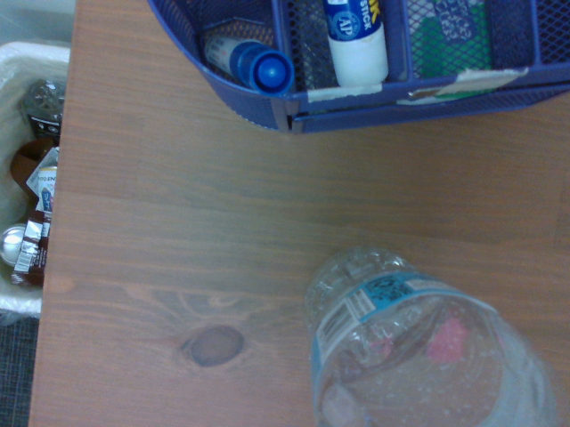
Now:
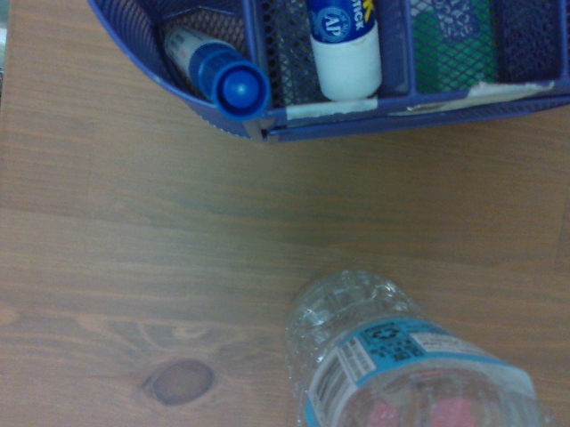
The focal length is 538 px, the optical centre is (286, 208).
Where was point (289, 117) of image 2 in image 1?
[309, 100]
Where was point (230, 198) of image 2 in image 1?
[259, 183]
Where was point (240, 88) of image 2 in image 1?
[271, 71]
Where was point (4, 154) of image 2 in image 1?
[67, 144]
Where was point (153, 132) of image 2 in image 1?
[193, 126]
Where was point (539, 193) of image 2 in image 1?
[537, 179]
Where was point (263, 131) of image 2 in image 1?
[288, 117]
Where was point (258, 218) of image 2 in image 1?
[284, 201]
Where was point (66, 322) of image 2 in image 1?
[116, 291]
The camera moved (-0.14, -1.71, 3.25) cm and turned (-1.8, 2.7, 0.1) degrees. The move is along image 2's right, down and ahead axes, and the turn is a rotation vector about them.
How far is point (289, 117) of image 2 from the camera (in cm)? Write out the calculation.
In image 1: (309, 100)
Lens distortion: small
Corrected for the turn = (309, 100) rotated by (1.8, -2.7, -0.1) degrees = (283, 82)
Disparity in y = 82 - 117 = -35 px
Pixels from centre = 82 - 208 = -126 px
Depth = (focal length * move down - pixels from centre * move ahead) / disparity = (538 * (-1.71) - (-126) * 3.25) / (-35) = (-919.98 - (-409.5)) / (-35) = -510.48 / (-35) = 14.6 cm
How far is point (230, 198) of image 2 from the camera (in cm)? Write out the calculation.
In image 1: (259, 183)
Lens distortion: small
Corrected for the turn = (259, 183) rotated by (1.8, -2.7, -0.1) degrees = (233, 166)
Disparity in y = 166 - 198 = -32 px
Pixels from centre = 166 - 208 = -42 px
Depth = (focal length * move down - pixels from centre * move ahead) / disparity = (538 * (-1.71) - (-42) * 3.25) / (-32) = (-919.98 - (-136.5)) / (-32) = -783.48 / (-32) = 24.5 cm
